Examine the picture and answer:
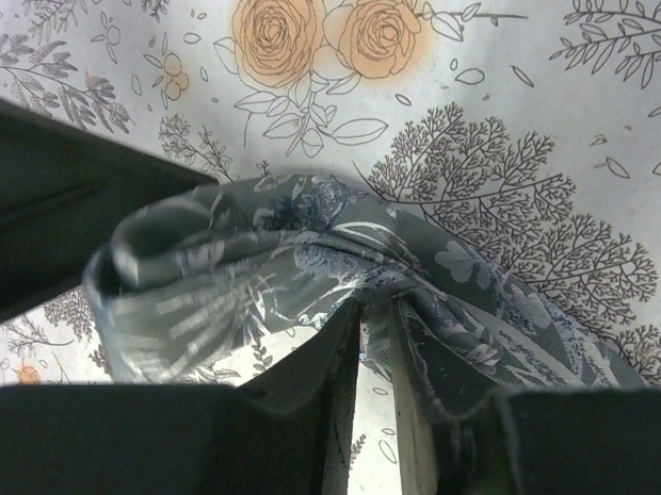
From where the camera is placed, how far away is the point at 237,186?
151 millimetres

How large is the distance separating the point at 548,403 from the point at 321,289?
11.4cm

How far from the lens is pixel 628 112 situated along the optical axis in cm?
11.4

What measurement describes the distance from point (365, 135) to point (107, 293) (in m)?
0.090

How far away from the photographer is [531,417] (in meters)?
0.031

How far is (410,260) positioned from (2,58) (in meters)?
0.240

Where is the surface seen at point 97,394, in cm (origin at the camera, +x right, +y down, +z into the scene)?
(-1.7, 1.1, 3.5)

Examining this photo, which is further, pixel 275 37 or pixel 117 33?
pixel 117 33

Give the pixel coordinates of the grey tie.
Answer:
(274, 259)

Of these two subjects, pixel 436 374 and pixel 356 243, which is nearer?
pixel 436 374

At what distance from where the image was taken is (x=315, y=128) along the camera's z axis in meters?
0.164

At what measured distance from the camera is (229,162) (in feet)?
0.608

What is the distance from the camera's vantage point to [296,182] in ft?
0.512

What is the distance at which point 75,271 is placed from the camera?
0.461 ft

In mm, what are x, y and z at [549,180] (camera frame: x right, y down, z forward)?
(63, -19, 127)

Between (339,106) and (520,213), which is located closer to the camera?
(520,213)

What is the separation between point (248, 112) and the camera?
17.7 centimetres
